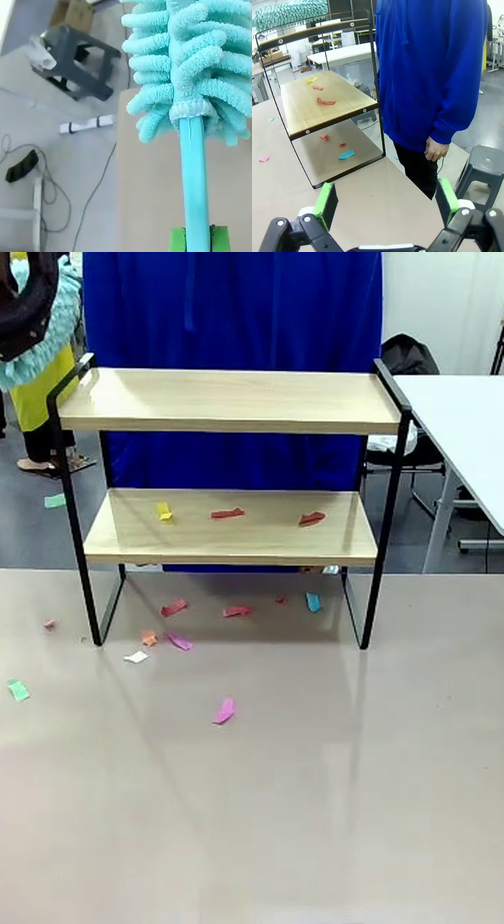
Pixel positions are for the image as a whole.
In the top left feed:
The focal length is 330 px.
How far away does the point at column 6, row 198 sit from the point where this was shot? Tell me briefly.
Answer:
Somewhere near 2.32 m.
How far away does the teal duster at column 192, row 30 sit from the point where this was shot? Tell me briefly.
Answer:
Somewhere near 0.12 m.
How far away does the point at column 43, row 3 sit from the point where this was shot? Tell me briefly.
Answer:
Somewhere near 2.78 m.
